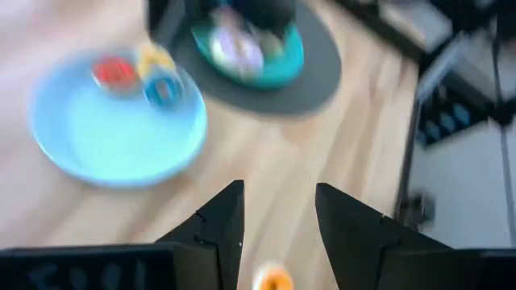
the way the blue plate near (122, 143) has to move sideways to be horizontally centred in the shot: right.
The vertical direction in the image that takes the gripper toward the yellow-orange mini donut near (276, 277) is down.
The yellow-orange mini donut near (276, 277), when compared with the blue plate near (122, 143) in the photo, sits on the right.
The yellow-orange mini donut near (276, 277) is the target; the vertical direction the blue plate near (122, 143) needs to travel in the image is down.
